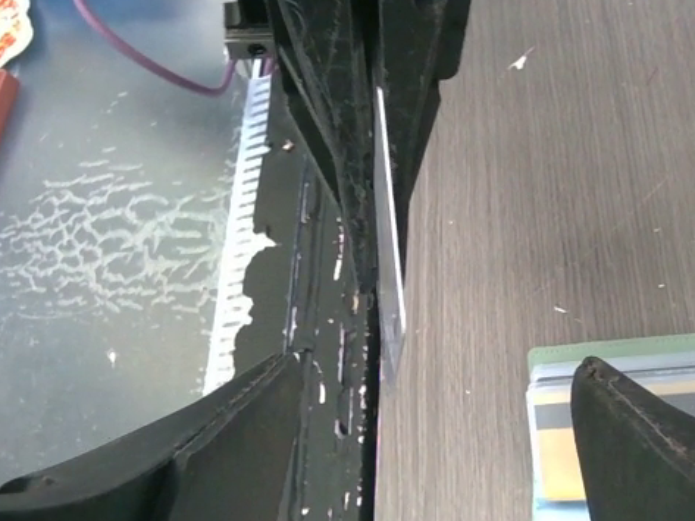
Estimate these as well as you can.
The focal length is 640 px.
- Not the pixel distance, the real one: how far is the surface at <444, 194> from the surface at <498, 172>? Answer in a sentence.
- The direct distance between the surface at <444, 194> and the surface at <498, 172> works out to 3.9 cm.
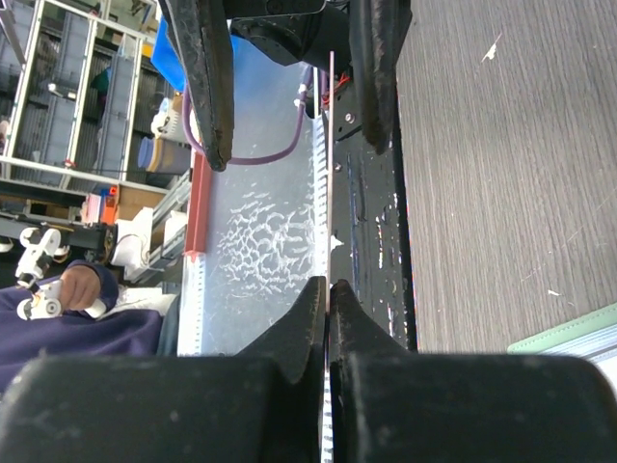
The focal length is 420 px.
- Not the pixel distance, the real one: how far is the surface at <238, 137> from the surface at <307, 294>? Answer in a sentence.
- The direct distance between the surface at <238, 137> and the surface at <307, 294> works out to 62.9 cm.
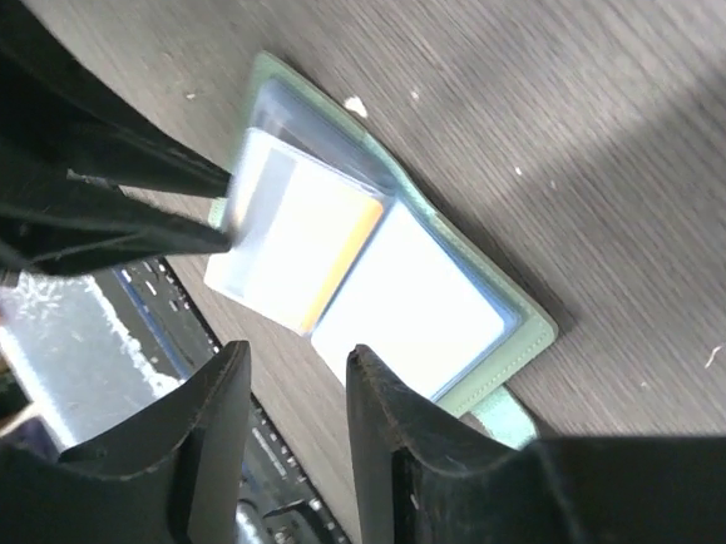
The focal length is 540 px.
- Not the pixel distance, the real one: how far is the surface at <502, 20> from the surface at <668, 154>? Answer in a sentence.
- The direct distance between the surface at <502, 20> and the surface at <668, 154> works out to 6.0 cm.
